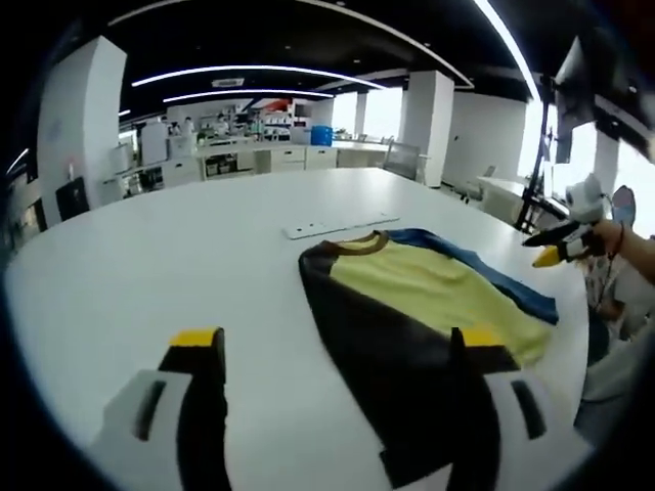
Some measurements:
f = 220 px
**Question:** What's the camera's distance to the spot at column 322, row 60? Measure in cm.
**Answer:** 338.2 centimetres

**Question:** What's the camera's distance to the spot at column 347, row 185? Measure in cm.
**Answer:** 78.2 centimetres

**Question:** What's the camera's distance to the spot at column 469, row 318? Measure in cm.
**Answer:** 25.1 centimetres

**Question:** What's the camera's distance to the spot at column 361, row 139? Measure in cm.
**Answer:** 483.5 centimetres

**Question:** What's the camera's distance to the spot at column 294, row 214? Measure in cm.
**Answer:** 51.8 centimetres

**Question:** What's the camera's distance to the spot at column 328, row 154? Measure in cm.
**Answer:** 241.7 centimetres

